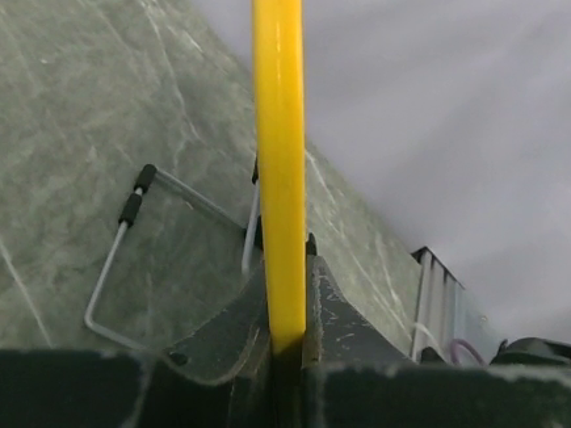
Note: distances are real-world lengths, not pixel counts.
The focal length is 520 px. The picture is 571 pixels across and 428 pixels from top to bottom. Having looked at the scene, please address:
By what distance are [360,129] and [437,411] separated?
25.76 inches

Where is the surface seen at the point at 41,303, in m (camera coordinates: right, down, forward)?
(-0.137, 0.051, 0.299)

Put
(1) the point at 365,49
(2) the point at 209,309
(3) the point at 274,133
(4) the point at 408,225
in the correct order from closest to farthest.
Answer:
(3) the point at 274,133 < (2) the point at 209,309 < (1) the point at 365,49 < (4) the point at 408,225

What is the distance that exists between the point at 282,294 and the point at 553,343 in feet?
1.458

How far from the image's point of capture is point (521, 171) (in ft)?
2.087

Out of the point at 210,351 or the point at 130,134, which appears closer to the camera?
the point at 210,351

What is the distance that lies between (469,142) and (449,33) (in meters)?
0.138

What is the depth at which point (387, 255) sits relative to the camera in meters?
0.640

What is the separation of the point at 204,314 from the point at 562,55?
1.598 ft

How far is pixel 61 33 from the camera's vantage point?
429 mm

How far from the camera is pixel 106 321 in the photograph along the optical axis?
32.2 cm

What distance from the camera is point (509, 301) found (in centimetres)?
74.0

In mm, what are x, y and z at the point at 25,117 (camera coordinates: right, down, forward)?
(-177, -66, 360)

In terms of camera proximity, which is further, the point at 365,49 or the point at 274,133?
the point at 365,49

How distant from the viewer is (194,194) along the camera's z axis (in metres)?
0.437

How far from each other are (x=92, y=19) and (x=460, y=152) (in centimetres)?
44.6

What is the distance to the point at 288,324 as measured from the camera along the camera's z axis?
89 millimetres

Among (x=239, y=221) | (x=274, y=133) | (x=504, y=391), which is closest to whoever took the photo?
(x=504, y=391)

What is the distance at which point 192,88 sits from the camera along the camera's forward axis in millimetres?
525

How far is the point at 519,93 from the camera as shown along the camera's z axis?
0.592 meters

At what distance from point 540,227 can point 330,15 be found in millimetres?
391

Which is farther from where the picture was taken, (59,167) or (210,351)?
(59,167)

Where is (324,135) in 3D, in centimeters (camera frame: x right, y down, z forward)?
(5.3, -10.4, 68.2)
